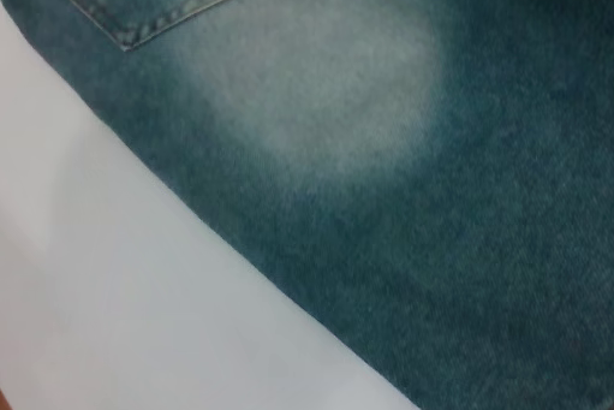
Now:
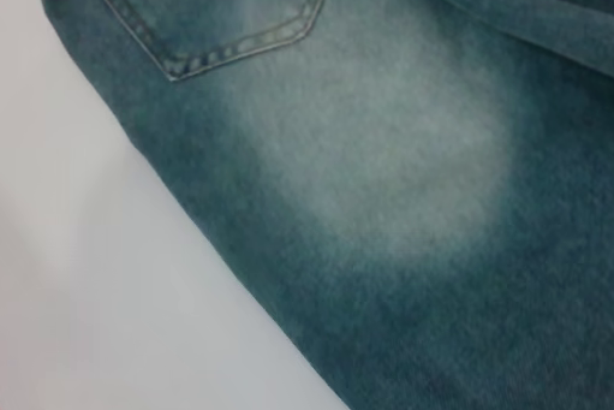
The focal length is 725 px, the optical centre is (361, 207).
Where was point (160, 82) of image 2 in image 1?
[114, 53]
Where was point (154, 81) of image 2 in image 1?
[109, 53]
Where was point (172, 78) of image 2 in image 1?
[125, 48]
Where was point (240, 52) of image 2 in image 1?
[186, 13]
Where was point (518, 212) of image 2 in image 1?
[453, 111]
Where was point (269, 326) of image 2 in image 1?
[236, 259]
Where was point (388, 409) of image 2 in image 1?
[350, 313]
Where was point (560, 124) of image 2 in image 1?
[484, 24]
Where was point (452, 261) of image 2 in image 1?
[397, 168]
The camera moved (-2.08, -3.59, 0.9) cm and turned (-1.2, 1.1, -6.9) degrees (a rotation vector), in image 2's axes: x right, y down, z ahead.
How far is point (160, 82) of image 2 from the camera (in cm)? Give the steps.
Same point in image 1: (114, 53)
Lens distortion: small
With the camera's turn undone = (114, 53) rotated by (1.2, -1.1, 6.9) degrees = (119, 6)
Shift in y = 6 - 82 = -76 px
Pixels from centre = 6 - 207 = -201 px
Depth = (focal length × move down - pixels from centre × move ahead) / shift = (725 × (-3.59) - (-201) × 0.9) / (-76) = (-2602.75 - (-180.9)) / (-76) = -2421.85 / (-76) = 31.9 cm
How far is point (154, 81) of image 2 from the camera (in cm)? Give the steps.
Same point in image 1: (109, 53)
Lens distortion: small
With the camera's turn undone = (109, 53) rotated by (1.2, -1.1, 6.9) degrees = (114, 6)
Shift in y = 6 - 81 = -75 px
Pixels from centre = 6 - 207 = -201 px
Depth = (focal length × move down - pixels from centre × move ahead) / shift = (725 × (-3.59) - (-201) × 0.9) / (-75) = (-2602.75 - (-180.9)) / (-75) = -2421.85 / (-75) = 32.3 cm
